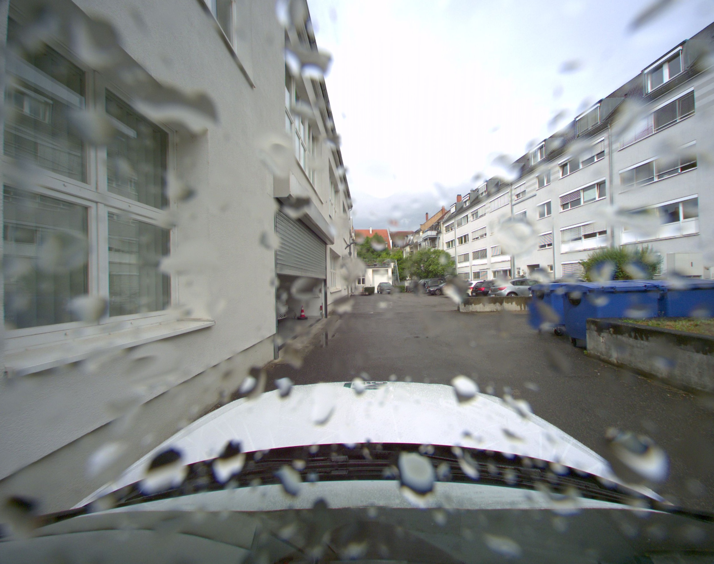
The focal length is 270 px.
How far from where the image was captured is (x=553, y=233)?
25.5 metres

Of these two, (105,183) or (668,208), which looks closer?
(105,183)

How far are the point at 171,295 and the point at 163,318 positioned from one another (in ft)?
1.19

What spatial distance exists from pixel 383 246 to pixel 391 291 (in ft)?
131

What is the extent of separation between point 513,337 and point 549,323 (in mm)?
1144

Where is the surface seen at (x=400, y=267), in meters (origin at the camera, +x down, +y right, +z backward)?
(-2.43, 7.44, -51.81)

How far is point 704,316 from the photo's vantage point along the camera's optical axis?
183 inches

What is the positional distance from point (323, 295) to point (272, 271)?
6441 mm

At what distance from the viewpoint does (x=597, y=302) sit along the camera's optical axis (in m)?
4.94

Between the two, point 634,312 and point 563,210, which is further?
point 563,210

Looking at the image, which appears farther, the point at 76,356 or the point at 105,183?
the point at 105,183

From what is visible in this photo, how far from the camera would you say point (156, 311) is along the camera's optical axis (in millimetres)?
3200

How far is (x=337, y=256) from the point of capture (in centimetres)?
1753

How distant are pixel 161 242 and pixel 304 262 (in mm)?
4567

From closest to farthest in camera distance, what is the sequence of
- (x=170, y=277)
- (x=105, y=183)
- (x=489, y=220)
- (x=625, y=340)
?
(x=105, y=183), (x=170, y=277), (x=625, y=340), (x=489, y=220)

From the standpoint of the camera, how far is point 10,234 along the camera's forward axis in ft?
4.68

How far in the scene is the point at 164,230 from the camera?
3272 mm

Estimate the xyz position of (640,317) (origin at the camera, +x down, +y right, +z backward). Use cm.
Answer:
(65, 488, -469)

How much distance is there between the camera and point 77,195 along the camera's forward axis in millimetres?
2080

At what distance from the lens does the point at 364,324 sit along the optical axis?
949 centimetres

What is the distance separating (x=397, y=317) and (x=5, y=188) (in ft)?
33.6

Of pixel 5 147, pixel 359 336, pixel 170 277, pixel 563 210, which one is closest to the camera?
pixel 5 147

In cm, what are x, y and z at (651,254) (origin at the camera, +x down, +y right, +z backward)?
(-143, 1600, -1474)
